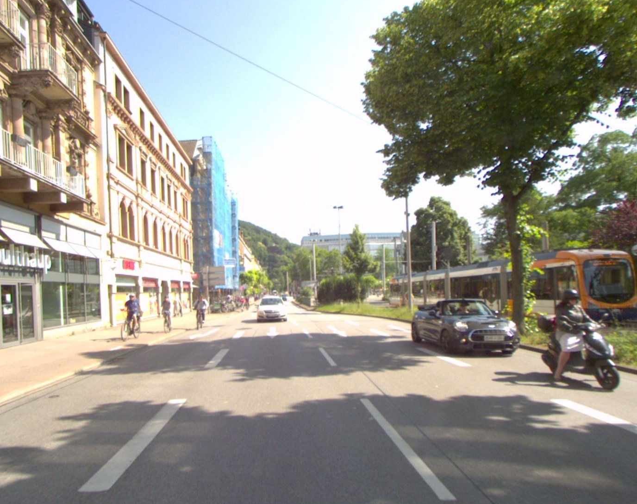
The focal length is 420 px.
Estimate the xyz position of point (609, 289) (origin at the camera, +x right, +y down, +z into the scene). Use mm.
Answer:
(11577, 1616, 18499)

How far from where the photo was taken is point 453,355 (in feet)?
35.1

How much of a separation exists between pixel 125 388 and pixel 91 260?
1275 centimetres

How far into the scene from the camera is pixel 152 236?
29.7 m

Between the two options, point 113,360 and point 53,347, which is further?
point 53,347

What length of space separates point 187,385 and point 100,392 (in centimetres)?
164

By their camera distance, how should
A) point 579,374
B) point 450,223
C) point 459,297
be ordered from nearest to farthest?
point 579,374 → point 459,297 → point 450,223

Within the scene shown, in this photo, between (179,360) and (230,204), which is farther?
(230,204)

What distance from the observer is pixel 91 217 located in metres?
19.9

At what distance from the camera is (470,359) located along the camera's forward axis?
1064 cm

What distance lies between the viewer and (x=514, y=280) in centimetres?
1394

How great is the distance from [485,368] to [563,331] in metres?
2.45

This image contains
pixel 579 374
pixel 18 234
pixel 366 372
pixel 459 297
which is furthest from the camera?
pixel 459 297

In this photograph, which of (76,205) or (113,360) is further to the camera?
(76,205)

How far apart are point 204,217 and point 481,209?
2989 cm

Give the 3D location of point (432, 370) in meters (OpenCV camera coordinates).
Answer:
(2.38, 2.54, 9.11)

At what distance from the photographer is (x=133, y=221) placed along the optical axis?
25916 millimetres

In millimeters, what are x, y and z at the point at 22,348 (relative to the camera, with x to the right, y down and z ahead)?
(-10033, 3206, 12878)

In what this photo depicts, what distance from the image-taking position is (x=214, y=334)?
18.2 m

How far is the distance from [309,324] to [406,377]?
12797 millimetres

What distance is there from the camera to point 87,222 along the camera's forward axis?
19161mm

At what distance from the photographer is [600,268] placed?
18.6 m

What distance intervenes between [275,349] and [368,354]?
2.77 metres
